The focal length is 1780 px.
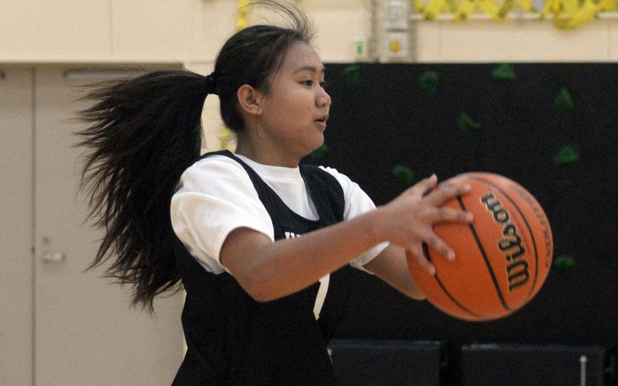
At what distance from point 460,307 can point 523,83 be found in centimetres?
623

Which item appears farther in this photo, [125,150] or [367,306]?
[367,306]

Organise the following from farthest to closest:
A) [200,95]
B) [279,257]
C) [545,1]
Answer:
[545,1], [200,95], [279,257]

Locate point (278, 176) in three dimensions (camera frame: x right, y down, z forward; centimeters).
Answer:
(-7, -4, 418)

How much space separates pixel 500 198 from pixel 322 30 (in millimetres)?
6497

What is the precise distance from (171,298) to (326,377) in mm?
6827

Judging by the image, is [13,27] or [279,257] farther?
[13,27]

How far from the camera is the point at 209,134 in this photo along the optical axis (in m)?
10.3

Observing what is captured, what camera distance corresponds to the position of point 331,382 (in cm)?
420

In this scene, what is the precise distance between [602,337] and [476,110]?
1436 mm

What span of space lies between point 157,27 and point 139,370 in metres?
2.14

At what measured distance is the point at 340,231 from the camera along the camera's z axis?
10.6 feet

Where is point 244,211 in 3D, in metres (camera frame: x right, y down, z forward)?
(-0.13, 0.04, 3.63)

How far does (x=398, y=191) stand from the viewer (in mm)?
10117

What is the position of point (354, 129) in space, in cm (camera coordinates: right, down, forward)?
(26, -36, 1007)

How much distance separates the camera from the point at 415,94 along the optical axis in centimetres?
998

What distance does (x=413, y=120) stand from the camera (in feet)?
32.9

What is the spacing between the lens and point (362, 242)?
321 centimetres

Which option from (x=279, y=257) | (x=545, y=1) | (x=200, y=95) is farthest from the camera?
(x=545, y=1)

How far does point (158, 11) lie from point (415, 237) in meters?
7.40

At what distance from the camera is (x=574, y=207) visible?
32.3 ft

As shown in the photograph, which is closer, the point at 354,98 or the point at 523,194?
the point at 523,194

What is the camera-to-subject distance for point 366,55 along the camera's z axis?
10.00 metres
